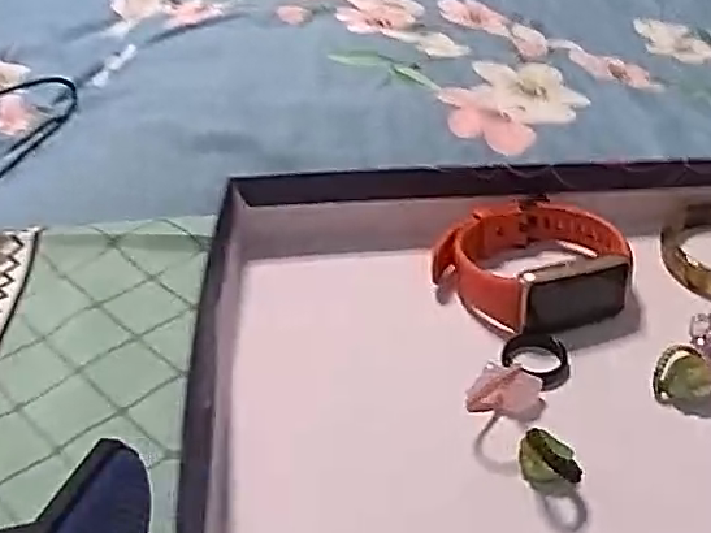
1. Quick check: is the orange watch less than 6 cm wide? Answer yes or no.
No.
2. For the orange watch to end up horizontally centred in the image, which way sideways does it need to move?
Left.
